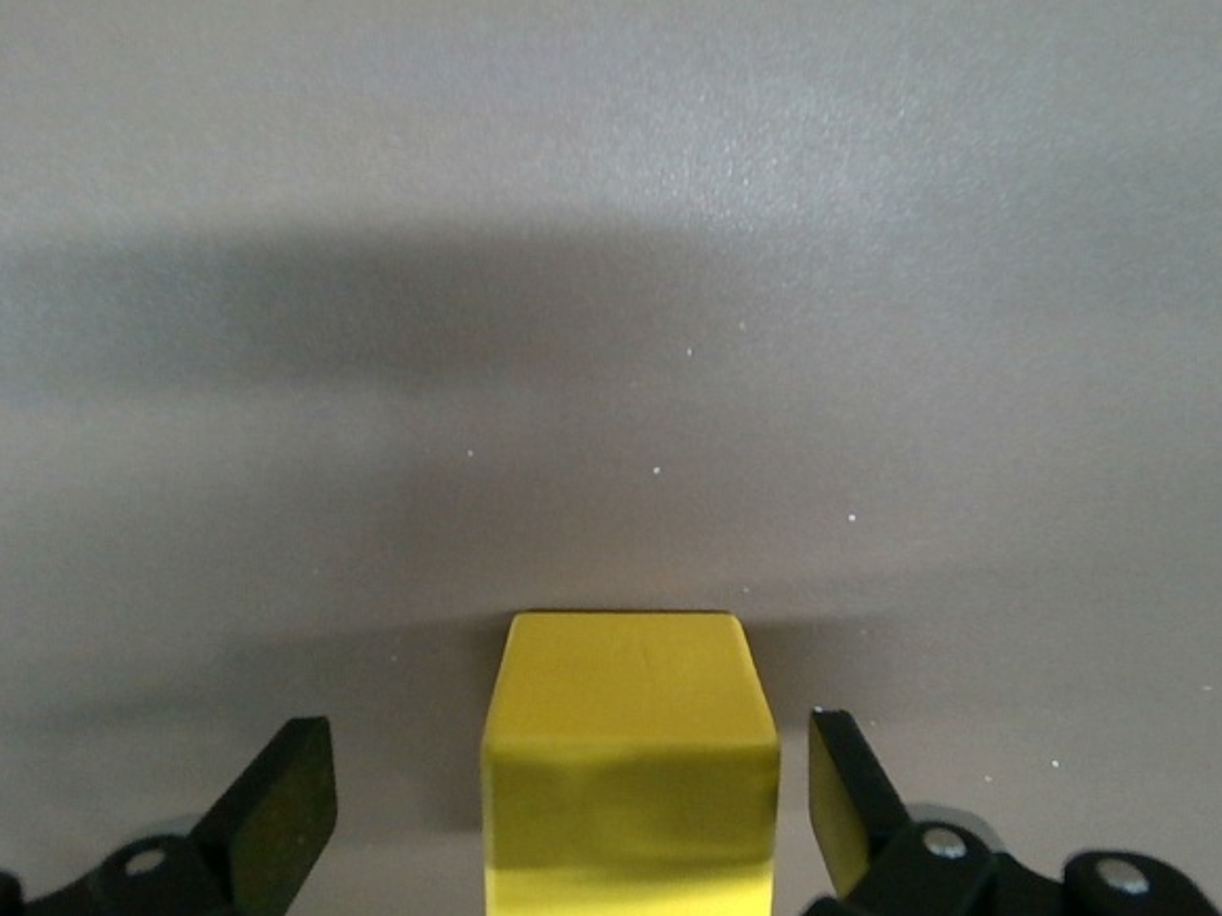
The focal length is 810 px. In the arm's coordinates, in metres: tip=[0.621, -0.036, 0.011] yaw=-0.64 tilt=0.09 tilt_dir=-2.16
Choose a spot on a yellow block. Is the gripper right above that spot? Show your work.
Yellow block: at (631, 743)
Going straight down, the gripper lands at: (572, 732)
Offset right in the picture ≈ 0.012 m
Offset up in the picture ≈ 0.016 m
Picture right, in the arm's axes = (cos(yaw), sin(yaw)) = (cos(-0.64), sin(-0.64)) = (0.802, -0.597)
Picture up, in the arm's axes = (-sin(yaw), cos(yaw)) = (0.597, 0.802)
Move = offset right × picture right + offset up × picture up = 0.012 × (0.802, -0.597) + 0.016 × (0.597, 0.802) = (0.019, 0.006) m
New position = tip + move = (0.621, -0.036) + (0.019, 0.006) = (0.640, -0.030) m
Length of the move = √(0.019² + 0.006²) = 0.01992 m
Lined up (within 0.02 m)? 0.01992 < 0.02, so yes
